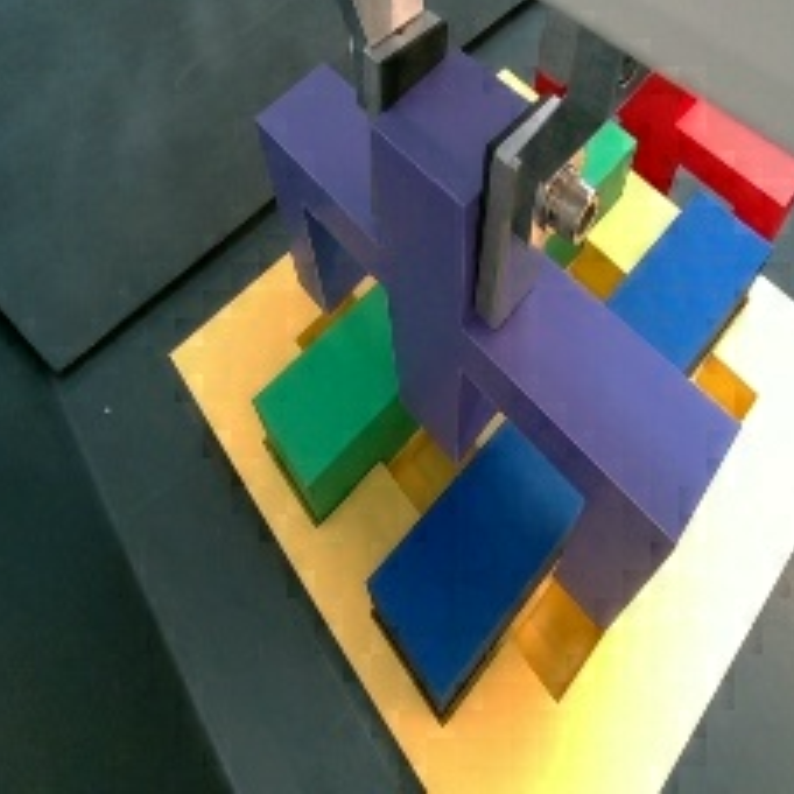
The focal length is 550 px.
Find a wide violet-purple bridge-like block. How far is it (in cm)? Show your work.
Position in the image: (393, 197)
Opposite edges: (312, 76), (686, 515)
Apparent size = √((686 − 312)² + (515 − 76)²) = 577 px
True size ≈ 15.4 cm
Distance from the camera = focal length × true size / apparent size = 550 × 15.4 / 577 = 14.7 cm
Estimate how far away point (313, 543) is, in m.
0.22
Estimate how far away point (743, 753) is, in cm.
22.7
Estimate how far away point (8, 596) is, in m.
0.19
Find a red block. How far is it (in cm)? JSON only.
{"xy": [760, 183], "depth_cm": 27.0}
